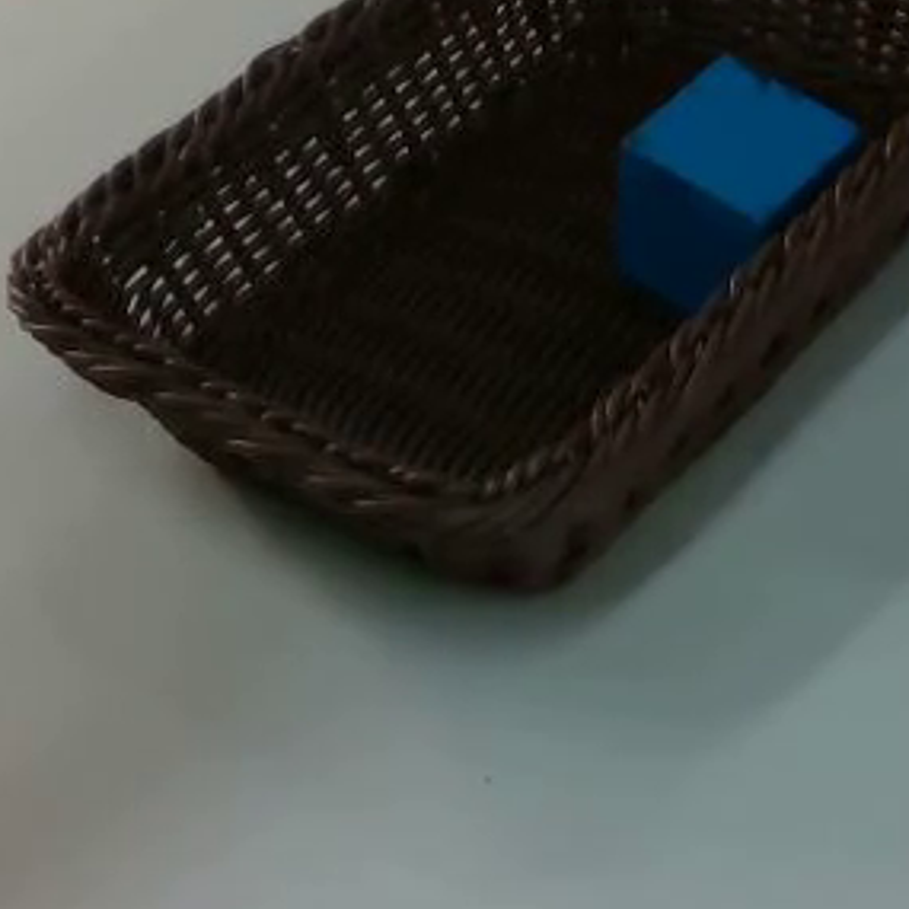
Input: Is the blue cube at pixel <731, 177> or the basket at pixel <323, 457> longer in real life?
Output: The basket
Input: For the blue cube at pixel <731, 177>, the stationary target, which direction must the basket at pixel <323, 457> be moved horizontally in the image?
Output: Right
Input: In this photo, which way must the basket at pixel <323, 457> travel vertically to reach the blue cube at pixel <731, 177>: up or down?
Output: Up
